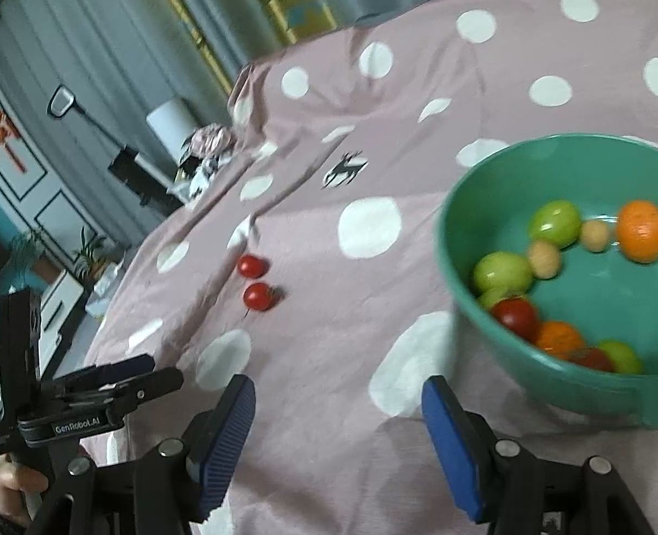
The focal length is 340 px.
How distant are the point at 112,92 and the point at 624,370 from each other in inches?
75.78

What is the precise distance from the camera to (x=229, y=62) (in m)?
0.981

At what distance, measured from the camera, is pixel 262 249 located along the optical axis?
40.2cm

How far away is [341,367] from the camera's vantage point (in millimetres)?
236

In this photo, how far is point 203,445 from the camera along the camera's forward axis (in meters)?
0.073

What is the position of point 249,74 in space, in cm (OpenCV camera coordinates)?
(-18.4, -44.9, 66.9)

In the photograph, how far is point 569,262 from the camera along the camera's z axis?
20.5 centimetres

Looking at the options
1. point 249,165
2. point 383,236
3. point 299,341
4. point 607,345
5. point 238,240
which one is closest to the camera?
point 607,345

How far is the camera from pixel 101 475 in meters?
0.059

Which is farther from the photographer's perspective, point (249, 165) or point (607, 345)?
point (249, 165)

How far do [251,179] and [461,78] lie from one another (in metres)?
0.421

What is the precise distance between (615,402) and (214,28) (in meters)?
1.291

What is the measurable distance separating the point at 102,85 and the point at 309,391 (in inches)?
71.83

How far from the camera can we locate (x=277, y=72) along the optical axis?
654 millimetres

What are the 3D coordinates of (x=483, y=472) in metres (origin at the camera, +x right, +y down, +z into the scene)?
(0.037, 0.048, 0.063)

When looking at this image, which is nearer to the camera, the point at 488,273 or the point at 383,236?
the point at 488,273

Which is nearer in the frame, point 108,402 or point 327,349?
point 108,402

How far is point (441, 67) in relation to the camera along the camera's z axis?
1.596 feet

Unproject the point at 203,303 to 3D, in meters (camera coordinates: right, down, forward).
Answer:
(-0.140, 0.038, 0.353)

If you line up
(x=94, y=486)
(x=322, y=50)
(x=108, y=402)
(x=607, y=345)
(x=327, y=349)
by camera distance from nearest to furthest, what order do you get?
(x=94, y=486), (x=607, y=345), (x=108, y=402), (x=327, y=349), (x=322, y=50)

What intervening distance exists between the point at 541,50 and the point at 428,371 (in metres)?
0.537

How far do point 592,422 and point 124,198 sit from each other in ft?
7.717

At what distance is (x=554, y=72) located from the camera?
367mm
